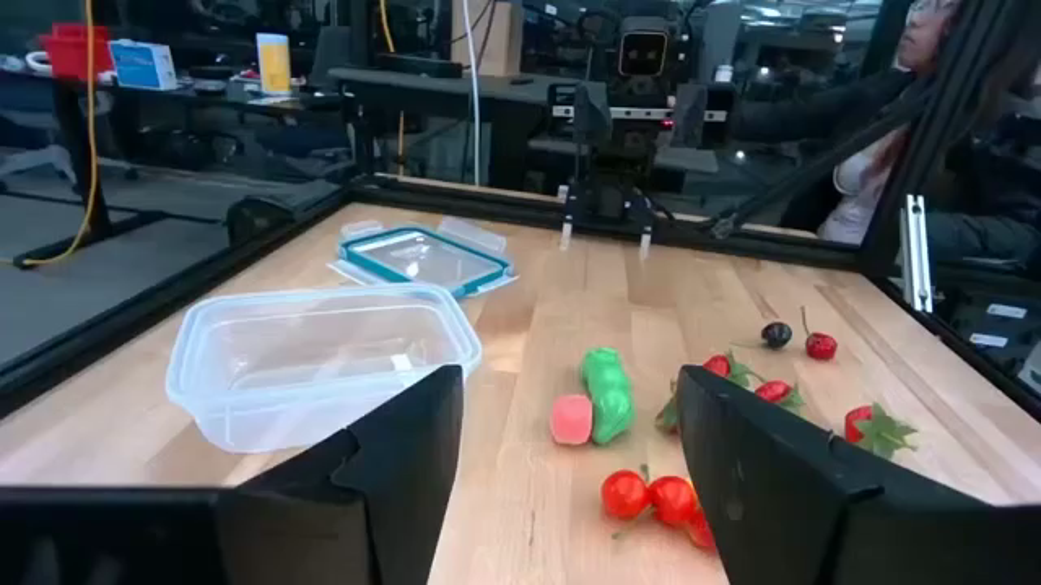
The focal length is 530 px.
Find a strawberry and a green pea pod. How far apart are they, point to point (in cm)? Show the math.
Strawberry: pixel (875, 431), depth ≈ 34.6 cm
Green pea pod: pixel (609, 387), depth ≈ 35.3 cm
Gap in the image plane ≈ 17.8 cm
Depth gap = 35.3 − 34.6 = 0.7 cm
Distance = √(gap in the image plane² + depth gap²) = √(17.8² + 0.7²) = 17.8 cm
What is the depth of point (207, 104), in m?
1.945
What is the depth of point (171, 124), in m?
3.319
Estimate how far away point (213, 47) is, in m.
2.648
